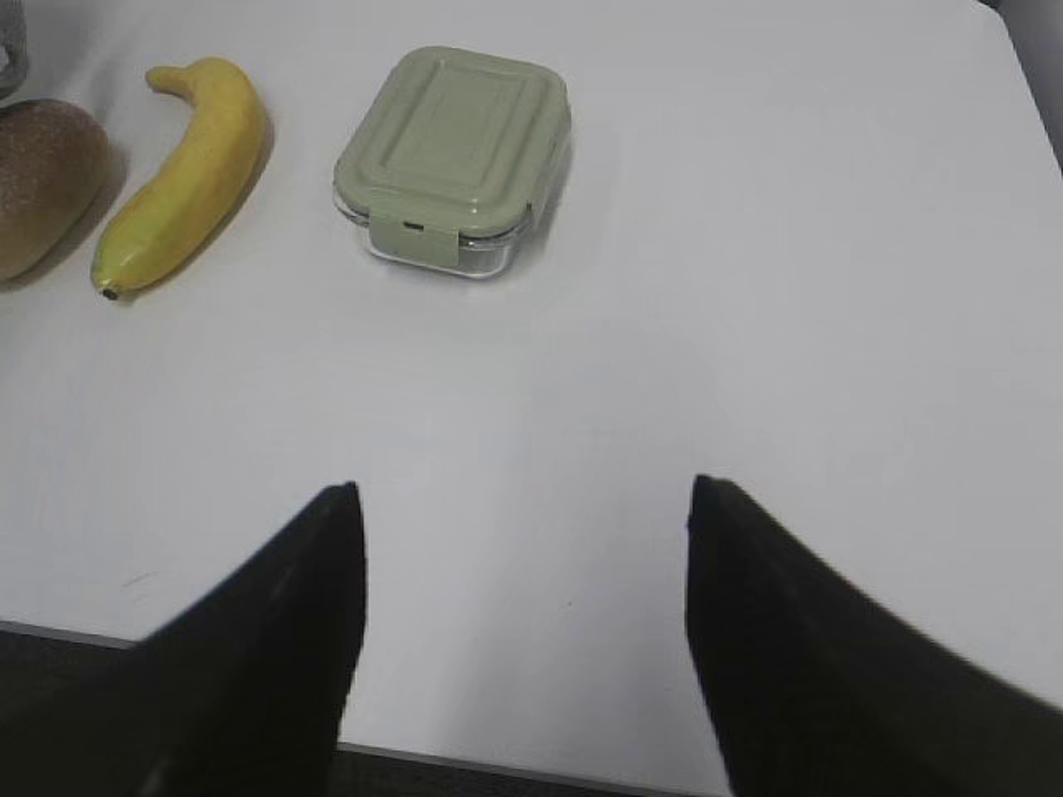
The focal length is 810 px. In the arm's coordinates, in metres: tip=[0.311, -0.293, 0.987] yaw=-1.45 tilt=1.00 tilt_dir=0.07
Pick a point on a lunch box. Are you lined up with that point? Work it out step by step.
Lunch box: at (452, 156)
Where the gripper would land, going straight down: (475, 760)
Error right in the image ~ -0.018 m
Error up in the image ~ 0.279 m
Image right, in the arm's axes = (cos(yaw), sin(yaw)) = (cos(-1.45), sin(-1.45)) = (0.121, -0.993)
Image up, in the arm's axes = (-sin(yaw), cos(yaw)) = (0.993, 0.121)
Move = error right * image right + error up * image up = -0.018 * (0.121, -0.993) + 0.279 * (0.993, 0.121) = (0.275, 0.052) m
New position = tip + move = (0.311, -0.293) + (0.275, 0.052) = (0.586, -0.241) m
Length of the move = sqrt(0.275**2 + 0.052**2) = 0.280 m
Lined up (within 0.02 m)? 0.280 >= 0.02, so no
